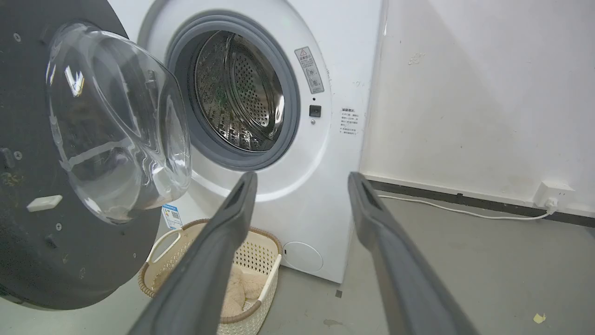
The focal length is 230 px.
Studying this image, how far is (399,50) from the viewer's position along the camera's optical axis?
0.777 metres

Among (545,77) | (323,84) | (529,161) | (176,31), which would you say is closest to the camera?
(323,84)

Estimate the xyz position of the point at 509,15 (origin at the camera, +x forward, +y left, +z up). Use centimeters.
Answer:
(63.4, -63.0, 43.9)

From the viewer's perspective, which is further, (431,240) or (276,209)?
(431,240)

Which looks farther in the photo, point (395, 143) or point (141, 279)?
point (395, 143)

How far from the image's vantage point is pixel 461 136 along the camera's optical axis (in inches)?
32.54

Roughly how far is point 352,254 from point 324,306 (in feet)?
0.644

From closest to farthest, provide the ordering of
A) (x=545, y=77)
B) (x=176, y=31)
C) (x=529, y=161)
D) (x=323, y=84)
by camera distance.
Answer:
1. (x=323, y=84)
2. (x=176, y=31)
3. (x=545, y=77)
4. (x=529, y=161)

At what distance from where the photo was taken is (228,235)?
80 millimetres

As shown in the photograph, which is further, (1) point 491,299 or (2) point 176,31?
(1) point 491,299

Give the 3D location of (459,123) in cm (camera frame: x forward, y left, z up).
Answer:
(81.1, -59.0, 14.8)

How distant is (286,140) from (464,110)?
0.696m

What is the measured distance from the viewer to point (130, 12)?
1.522 ft

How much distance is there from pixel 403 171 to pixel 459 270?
41.4 centimetres

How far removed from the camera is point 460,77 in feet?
2.459

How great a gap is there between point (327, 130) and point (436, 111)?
1.978 ft

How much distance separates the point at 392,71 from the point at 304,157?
56.2 centimetres

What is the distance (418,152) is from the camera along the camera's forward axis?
35.69 inches

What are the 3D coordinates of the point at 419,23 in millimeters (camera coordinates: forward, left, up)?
(724, -400, 457)

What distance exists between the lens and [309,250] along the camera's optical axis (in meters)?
0.584

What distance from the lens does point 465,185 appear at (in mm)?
895

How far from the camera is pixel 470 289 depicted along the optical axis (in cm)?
61.2

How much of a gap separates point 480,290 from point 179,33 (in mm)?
982
